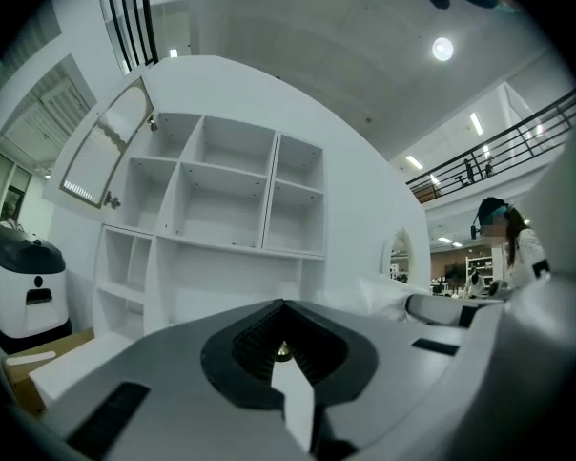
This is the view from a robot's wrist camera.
distance from the spot at pixel (332, 220) to the spot at pixel (221, 146)?
Options: 76 inches | 161 inches | 36 inches
36 inches
the camera and the spot at pixel (349, 216) more than 20 inches apart?
Options: No | Yes
Yes
How much is the distance from the spot at pixel (226, 185) to the spot at pixel (206, 235)?
Options: 24 inches | 11 inches | 5 inches
11 inches
